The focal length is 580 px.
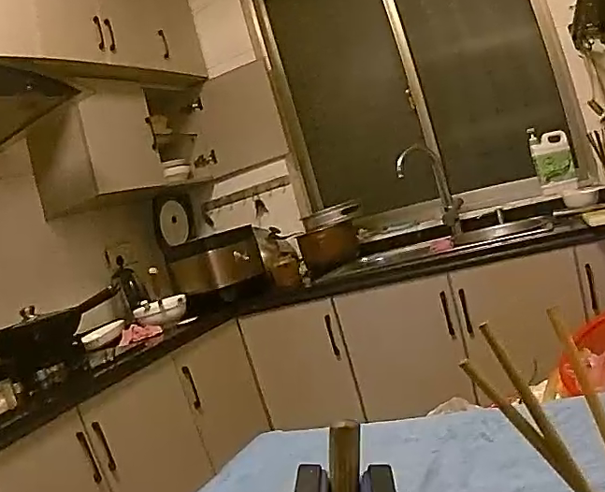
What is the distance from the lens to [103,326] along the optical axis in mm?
1929

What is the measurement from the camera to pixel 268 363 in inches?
73.83

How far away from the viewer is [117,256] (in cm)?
219.4

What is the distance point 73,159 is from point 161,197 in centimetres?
55.3

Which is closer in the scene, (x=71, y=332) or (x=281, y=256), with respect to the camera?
(x=71, y=332)

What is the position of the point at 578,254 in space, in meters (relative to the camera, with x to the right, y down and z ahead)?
(0.738, 0.007, 1.424)

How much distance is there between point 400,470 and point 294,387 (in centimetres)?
131.8

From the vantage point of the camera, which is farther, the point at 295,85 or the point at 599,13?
the point at 295,85

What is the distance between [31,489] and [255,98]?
5.772ft

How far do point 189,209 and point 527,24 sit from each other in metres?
1.59

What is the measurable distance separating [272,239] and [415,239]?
0.54 m

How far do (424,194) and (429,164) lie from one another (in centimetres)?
12.1

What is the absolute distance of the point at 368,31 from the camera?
2.21m

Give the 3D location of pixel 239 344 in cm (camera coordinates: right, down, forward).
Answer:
(-20.8, 32.3, 187.6)

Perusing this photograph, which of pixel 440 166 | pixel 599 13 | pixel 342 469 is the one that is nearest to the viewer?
pixel 342 469

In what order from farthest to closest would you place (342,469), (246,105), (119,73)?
(246,105) → (119,73) → (342,469)

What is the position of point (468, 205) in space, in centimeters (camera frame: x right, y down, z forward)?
(62.2, -16.3, 211.9)

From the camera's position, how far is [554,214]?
172.5 cm

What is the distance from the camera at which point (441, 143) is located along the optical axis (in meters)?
2.18

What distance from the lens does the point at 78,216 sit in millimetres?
2063

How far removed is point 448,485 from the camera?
507mm

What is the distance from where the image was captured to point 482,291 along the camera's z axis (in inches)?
61.16
